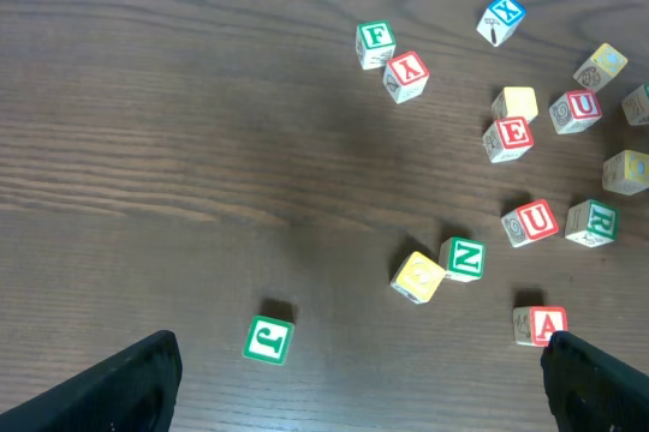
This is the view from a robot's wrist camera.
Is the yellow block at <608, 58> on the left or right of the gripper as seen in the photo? Right
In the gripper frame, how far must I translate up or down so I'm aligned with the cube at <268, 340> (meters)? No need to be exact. 0.13 m down
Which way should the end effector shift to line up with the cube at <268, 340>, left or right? Left
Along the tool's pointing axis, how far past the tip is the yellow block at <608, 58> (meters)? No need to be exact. About 0.34 m
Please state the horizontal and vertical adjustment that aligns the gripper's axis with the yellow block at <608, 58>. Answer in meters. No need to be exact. 0.25 m right / 0.04 m up
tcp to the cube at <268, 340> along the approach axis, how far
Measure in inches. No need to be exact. About 6 in
